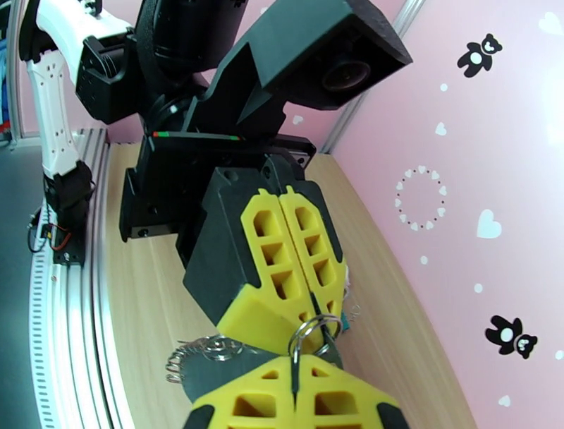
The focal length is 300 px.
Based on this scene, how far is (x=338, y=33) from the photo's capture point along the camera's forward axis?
66mm

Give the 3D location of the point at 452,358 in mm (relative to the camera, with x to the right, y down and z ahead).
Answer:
(410, 347, 609)

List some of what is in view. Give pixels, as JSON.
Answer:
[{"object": "small silvery ring", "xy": [307, 330]}, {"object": "coiled chain", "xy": [204, 349]}]

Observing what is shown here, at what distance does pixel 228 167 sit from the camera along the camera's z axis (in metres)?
0.119

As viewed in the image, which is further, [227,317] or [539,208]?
[539,208]

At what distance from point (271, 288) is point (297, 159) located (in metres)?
0.084

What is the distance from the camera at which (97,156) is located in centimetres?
57.3

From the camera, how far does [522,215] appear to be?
48.3 cm

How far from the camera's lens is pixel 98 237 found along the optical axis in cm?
46.1

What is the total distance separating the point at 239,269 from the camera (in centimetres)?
9.4

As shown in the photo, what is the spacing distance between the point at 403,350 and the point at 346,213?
1.309ft

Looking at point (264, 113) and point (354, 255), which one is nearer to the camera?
point (264, 113)

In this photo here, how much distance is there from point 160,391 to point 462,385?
69.1cm

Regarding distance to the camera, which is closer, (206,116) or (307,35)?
(307,35)

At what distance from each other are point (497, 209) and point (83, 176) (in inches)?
31.93

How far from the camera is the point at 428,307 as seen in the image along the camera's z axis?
69.3 cm

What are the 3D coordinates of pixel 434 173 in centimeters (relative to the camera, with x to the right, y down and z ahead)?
(36.2, -12.3, 68.6)

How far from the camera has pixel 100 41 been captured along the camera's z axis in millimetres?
165
